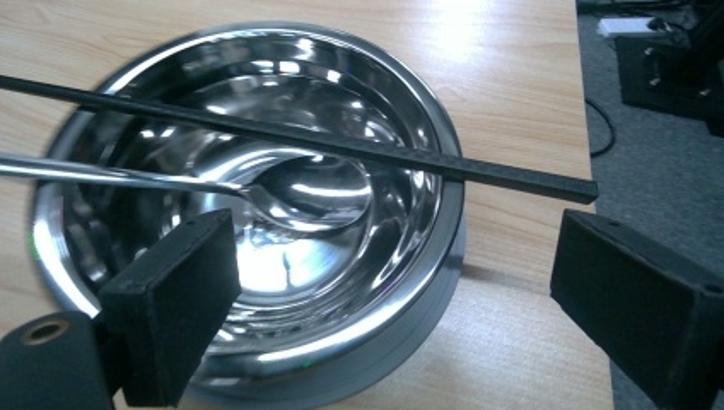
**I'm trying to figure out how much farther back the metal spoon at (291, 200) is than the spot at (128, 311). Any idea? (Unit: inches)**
The metal spoon at (291, 200) is farther by 3.6 inches.

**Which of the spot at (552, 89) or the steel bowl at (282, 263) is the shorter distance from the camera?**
The steel bowl at (282, 263) is nearer.

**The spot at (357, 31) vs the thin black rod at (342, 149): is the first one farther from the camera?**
yes

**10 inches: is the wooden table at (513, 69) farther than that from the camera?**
no

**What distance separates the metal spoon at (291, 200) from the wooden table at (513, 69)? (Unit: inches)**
Estimated: 6.3 inches.

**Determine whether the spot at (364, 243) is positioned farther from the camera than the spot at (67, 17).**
no

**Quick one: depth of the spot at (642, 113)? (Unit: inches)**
I'd say 42.2 inches.

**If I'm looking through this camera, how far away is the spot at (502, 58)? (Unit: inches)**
8.9 inches or so.

